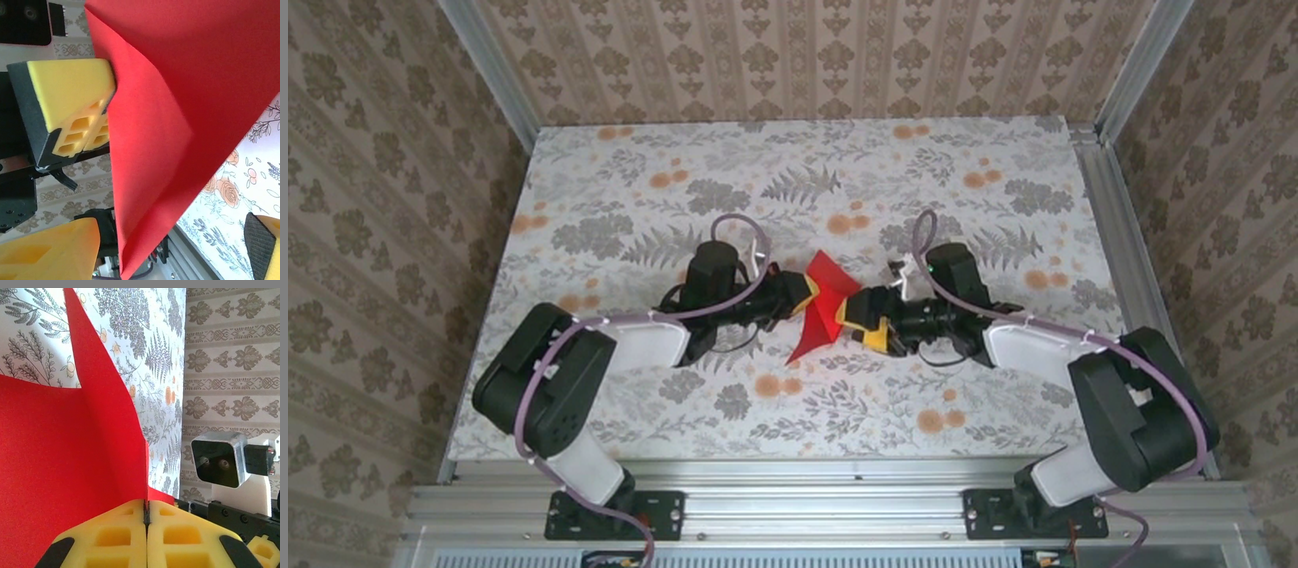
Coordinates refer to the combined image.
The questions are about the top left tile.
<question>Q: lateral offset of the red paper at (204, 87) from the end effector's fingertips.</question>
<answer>Should be 1.0 cm to the right.</answer>
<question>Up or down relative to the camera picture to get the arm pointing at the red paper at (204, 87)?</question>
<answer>The gripper should go up.</answer>
